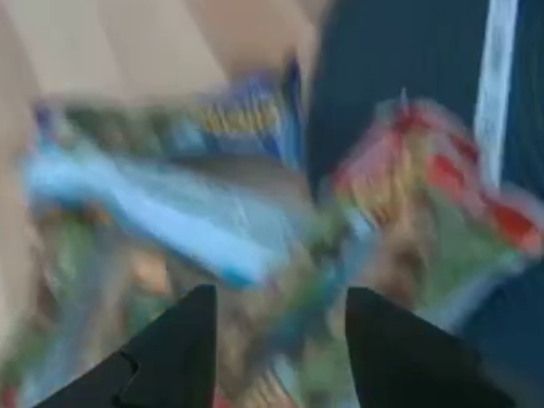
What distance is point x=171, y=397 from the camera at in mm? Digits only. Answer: 63
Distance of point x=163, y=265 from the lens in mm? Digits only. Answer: 188
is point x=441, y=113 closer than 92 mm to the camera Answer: no
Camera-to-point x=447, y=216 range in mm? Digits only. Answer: 155
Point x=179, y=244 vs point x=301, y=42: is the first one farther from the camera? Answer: no
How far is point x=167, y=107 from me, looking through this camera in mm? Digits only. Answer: 208
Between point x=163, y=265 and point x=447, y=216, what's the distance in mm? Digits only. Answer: 98
